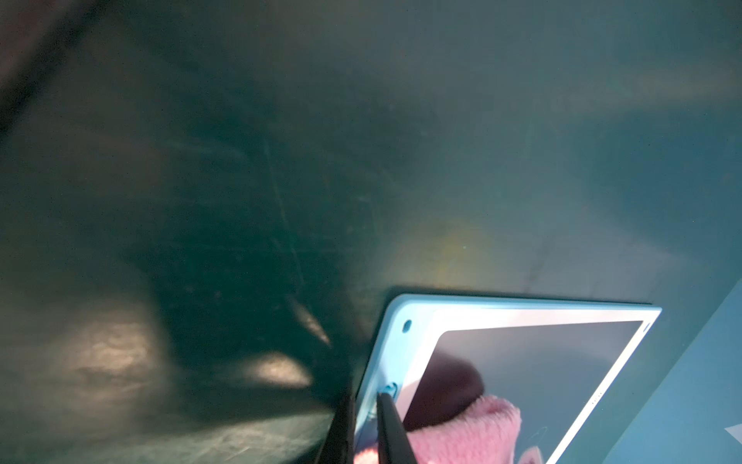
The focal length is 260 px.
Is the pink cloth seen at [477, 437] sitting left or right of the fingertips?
Right
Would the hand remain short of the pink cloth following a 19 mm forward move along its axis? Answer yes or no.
No
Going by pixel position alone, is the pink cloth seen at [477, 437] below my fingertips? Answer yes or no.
Yes
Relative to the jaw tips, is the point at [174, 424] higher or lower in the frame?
Lower
